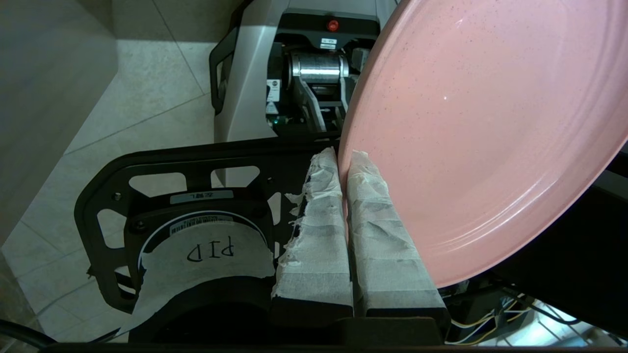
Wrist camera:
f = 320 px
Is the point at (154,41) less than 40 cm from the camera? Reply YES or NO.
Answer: NO
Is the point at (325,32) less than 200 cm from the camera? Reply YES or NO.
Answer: YES
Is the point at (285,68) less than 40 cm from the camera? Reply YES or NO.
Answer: NO
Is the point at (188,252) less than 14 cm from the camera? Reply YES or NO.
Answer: NO
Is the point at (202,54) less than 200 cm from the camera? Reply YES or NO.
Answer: YES
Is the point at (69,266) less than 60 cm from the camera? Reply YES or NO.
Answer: NO
